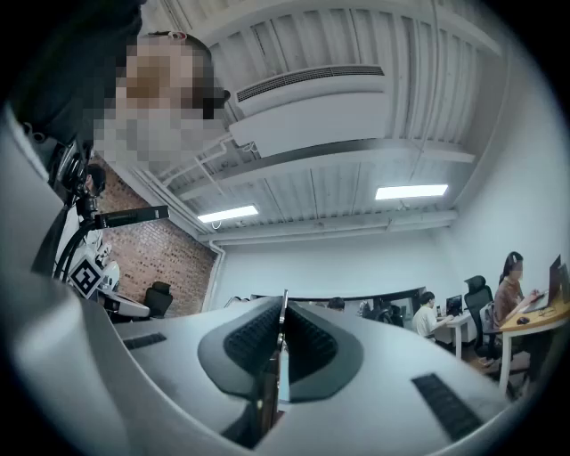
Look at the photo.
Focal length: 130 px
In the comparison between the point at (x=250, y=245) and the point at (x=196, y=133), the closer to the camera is the point at (x=196, y=133).
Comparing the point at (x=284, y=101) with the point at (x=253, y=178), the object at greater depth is the point at (x=253, y=178).
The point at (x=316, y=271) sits 2.44 meters from the camera.
